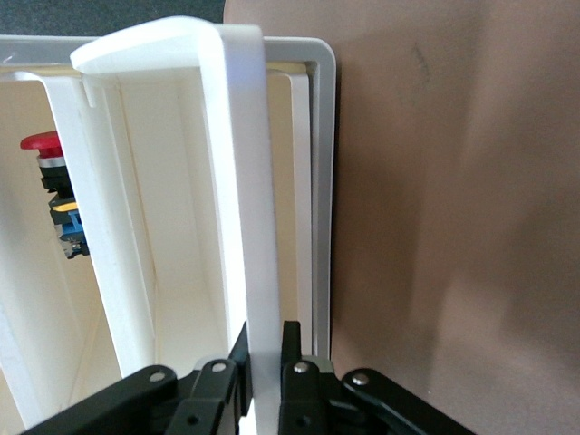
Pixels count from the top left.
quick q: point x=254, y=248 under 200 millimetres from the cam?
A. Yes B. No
A.

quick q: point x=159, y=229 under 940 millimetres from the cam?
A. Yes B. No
A.

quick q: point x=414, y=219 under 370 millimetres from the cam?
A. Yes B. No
A.

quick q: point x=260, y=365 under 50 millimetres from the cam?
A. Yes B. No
B.

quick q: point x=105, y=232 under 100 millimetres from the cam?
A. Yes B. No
B.

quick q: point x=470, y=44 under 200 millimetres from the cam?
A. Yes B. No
A.

